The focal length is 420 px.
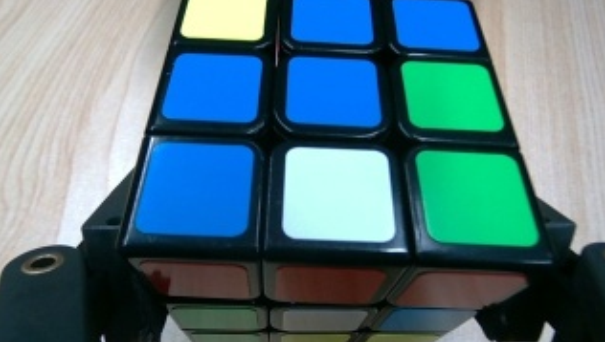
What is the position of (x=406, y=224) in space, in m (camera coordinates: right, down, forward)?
(0.016, 0.008, 0.065)

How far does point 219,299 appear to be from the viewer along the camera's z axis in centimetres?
7.5

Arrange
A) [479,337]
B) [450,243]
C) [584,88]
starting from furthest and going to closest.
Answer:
[584,88] → [479,337] → [450,243]

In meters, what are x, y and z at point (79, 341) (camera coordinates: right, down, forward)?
(-0.030, 0.023, 0.052)

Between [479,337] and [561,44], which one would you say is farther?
[561,44]

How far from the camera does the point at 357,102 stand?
77 millimetres

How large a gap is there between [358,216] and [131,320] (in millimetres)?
48

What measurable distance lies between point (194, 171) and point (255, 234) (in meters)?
0.01

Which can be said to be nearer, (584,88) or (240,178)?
(240,178)

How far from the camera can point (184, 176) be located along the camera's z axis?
6.7cm

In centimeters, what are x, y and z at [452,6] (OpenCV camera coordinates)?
(3.2, -3.5, 9.2)

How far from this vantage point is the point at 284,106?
0.247 feet

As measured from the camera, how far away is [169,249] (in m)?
0.06

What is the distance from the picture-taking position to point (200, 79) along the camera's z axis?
0.255 ft

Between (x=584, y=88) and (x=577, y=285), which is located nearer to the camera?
(x=577, y=285)

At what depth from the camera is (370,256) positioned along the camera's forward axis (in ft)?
0.20

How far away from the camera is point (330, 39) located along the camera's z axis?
0.08m

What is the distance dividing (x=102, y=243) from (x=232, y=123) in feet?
0.11

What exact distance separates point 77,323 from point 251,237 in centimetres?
2.7

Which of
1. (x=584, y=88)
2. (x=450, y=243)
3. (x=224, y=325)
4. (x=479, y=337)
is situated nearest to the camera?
(x=450, y=243)

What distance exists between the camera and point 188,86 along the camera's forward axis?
76 millimetres

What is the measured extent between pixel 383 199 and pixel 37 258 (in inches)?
2.37

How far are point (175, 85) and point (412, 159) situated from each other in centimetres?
4.5
